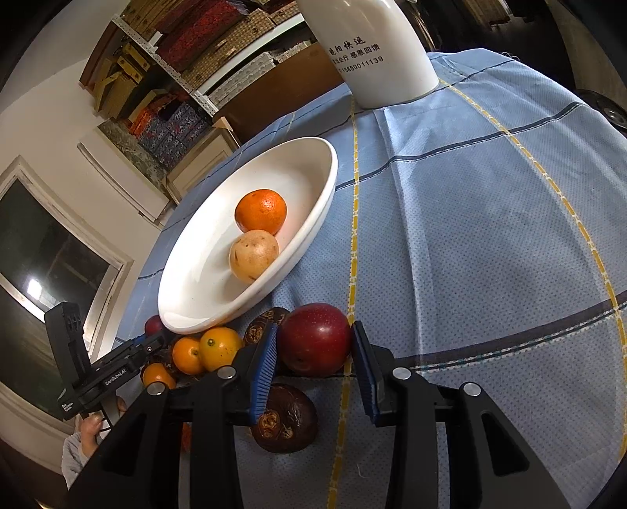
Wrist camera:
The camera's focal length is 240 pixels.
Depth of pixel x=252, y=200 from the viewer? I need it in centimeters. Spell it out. Twenty centimetres.
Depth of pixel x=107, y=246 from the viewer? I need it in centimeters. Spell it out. One hundred three centimetres.
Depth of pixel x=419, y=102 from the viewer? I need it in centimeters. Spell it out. Twenty-four centimetres.
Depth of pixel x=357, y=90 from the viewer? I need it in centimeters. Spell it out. Twenty-eight centimetres.
